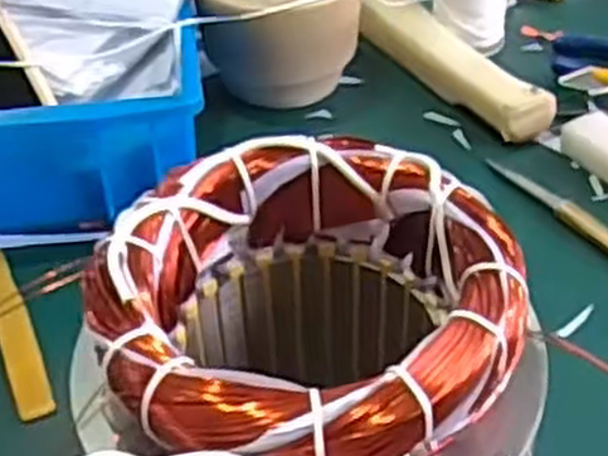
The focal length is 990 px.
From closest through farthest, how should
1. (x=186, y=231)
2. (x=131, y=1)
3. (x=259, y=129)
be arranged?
(x=186, y=231) → (x=131, y=1) → (x=259, y=129)

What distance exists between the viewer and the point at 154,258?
12.46 inches

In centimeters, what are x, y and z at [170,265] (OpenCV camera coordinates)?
(-4.3, 1.2, 33.0)

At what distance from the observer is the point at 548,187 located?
0.601m

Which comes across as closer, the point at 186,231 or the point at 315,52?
the point at 186,231

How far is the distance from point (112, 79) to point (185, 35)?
49mm

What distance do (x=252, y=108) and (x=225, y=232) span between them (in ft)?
1.096

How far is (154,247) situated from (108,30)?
31.3 cm

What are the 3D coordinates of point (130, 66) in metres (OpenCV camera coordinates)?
(-0.101, -0.095, 0.588)

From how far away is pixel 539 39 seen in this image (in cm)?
73.6

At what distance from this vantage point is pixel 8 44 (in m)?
0.576

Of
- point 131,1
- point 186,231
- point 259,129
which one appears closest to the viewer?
point 186,231

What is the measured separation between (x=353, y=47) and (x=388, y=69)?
32mm

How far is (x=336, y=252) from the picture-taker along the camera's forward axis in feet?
1.188

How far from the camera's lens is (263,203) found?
0.356 metres

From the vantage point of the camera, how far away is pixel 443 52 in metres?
0.658

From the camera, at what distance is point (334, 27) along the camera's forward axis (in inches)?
25.62

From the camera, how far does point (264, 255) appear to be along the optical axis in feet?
1.184

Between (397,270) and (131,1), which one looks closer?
(397,270)

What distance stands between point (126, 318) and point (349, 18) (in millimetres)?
410

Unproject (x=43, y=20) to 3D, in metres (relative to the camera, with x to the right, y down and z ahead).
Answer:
(-0.153, -0.122, 0.595)

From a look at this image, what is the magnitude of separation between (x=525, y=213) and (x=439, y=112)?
11.7 centimetres
